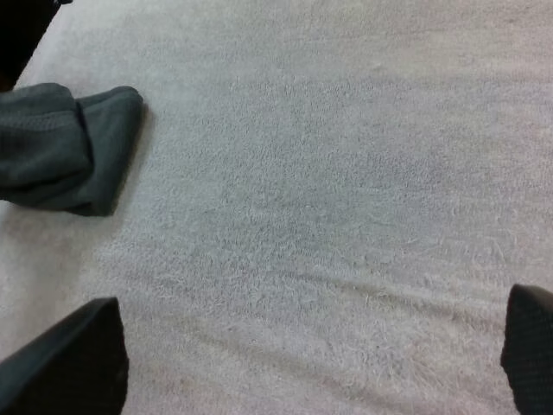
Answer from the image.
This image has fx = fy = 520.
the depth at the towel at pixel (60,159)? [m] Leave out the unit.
0.554
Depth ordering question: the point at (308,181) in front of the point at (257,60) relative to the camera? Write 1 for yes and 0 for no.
1
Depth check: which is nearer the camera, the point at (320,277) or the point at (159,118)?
point at (320,277)
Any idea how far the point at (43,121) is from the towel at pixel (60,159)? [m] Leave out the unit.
0.072
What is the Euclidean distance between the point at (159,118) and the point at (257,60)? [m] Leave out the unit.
0.127
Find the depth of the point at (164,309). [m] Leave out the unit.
0.473
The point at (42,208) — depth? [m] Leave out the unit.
0.601
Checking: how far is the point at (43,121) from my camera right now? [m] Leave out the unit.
0.595
